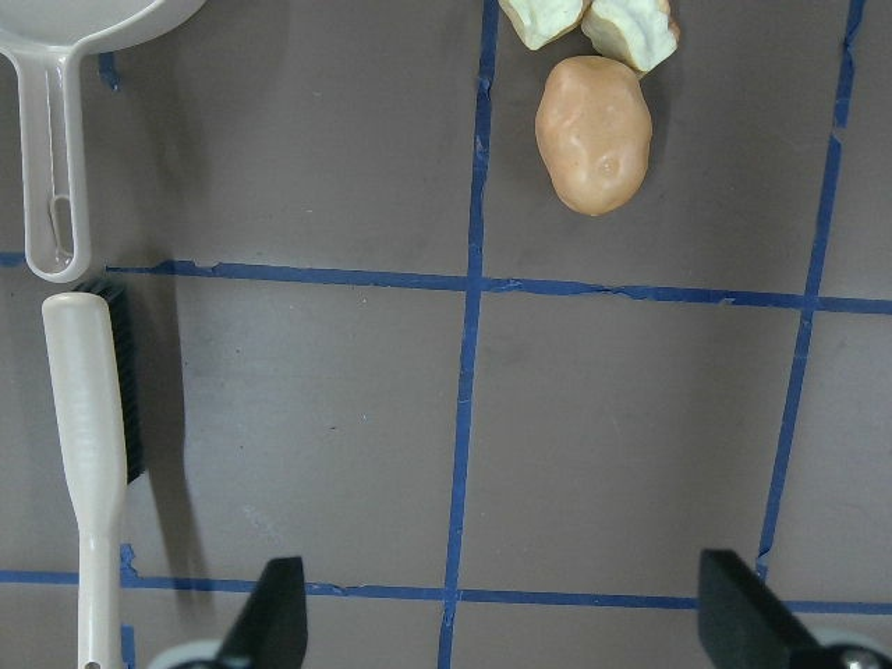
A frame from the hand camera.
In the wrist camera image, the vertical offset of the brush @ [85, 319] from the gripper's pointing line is 1.6 in up.
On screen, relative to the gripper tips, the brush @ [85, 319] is higher.
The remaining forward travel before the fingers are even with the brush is 9.3 in.
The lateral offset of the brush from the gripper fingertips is 9.2 in left.
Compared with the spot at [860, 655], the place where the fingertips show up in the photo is higher.
